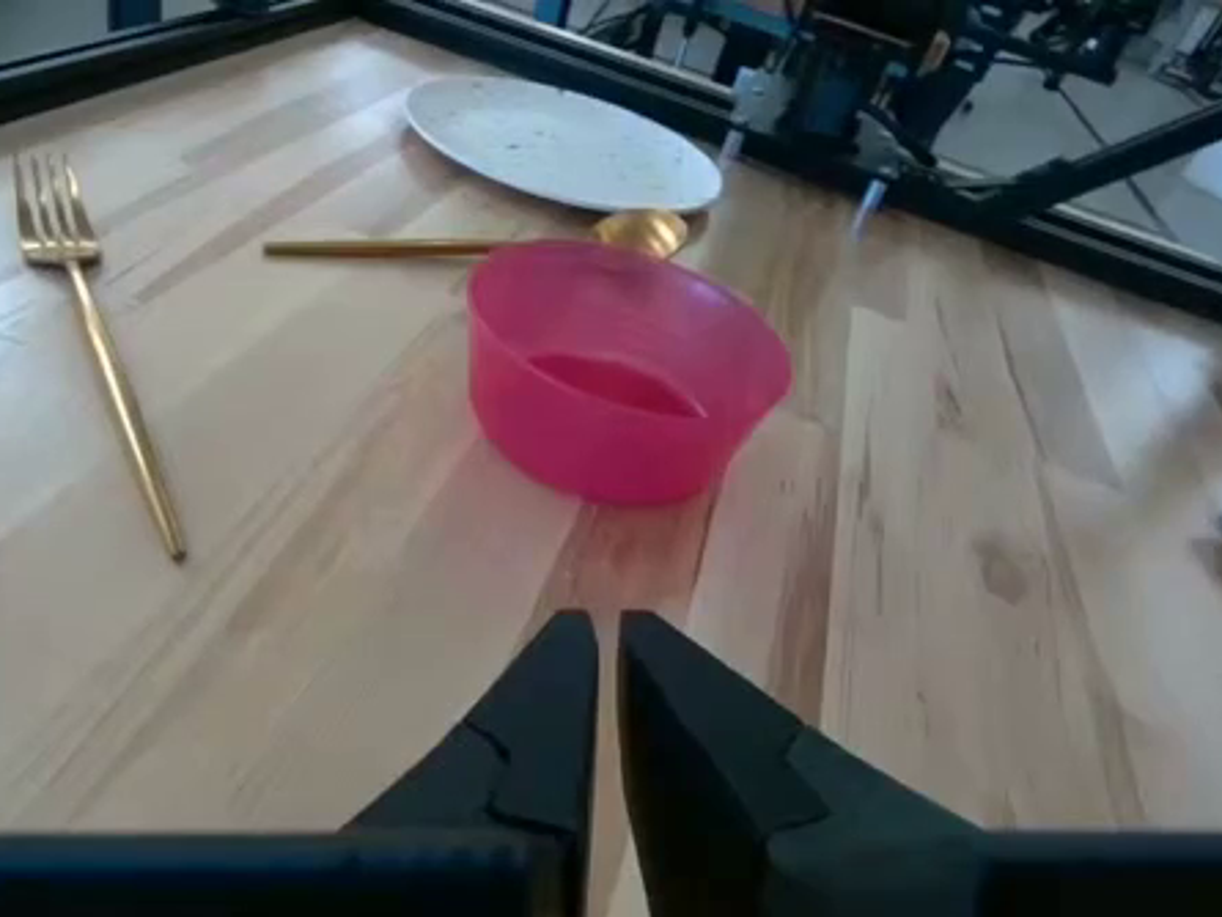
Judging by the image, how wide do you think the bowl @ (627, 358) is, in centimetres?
Somewhere near 11.6 centimetres.

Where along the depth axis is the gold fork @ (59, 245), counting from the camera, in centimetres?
About 34.5 centimetres.

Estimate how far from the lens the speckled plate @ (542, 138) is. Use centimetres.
58.9 centimetres or so.

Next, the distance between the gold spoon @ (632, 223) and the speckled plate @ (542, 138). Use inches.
6.4 inches

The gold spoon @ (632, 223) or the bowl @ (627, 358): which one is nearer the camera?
The nearer one is the bowl.

